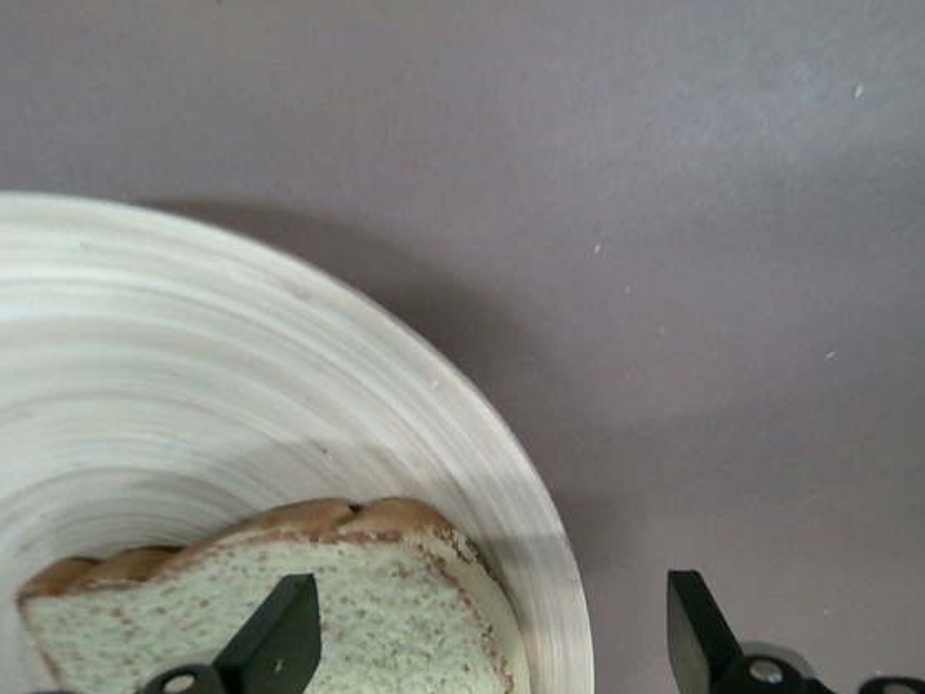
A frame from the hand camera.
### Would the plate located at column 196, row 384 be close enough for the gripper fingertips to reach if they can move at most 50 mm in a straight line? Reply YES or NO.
NO

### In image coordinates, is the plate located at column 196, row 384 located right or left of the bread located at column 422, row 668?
left

